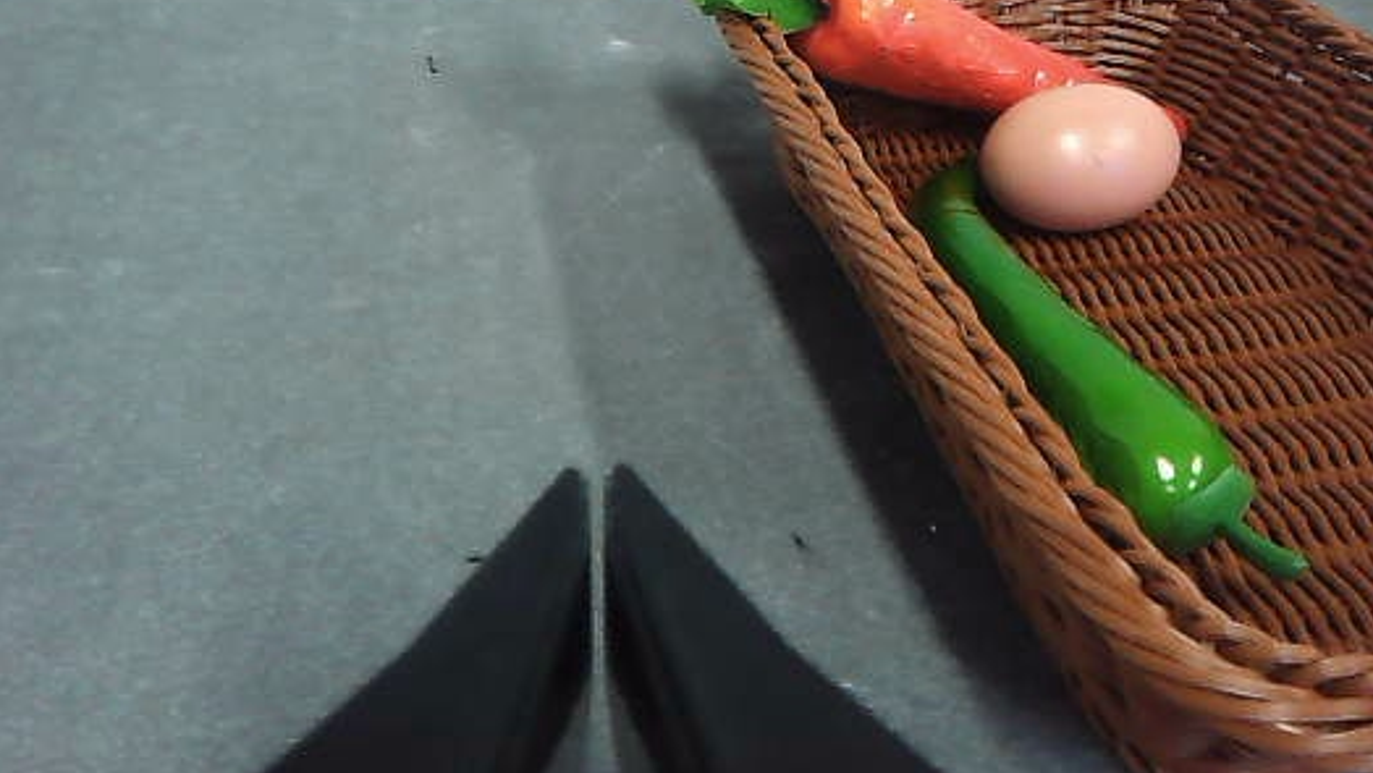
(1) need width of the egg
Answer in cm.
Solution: Close to 5.7 cm.
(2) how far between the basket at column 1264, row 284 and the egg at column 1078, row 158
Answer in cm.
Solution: Just about 6.7 cm.
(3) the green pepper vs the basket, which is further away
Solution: The basket is the farther one.
